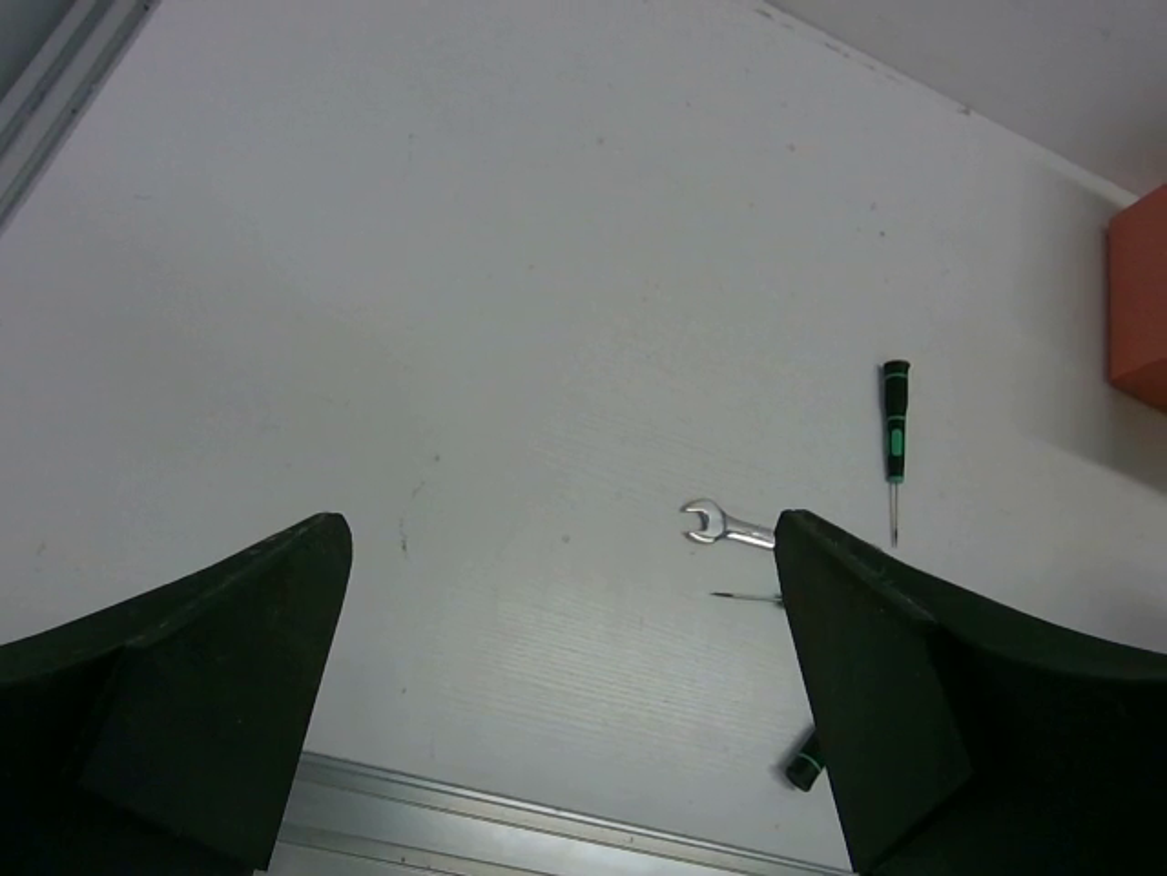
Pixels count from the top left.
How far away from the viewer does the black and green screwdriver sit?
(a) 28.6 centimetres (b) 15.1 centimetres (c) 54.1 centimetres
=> (c)
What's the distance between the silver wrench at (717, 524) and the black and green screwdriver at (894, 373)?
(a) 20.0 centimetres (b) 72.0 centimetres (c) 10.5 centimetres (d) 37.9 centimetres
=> (a)
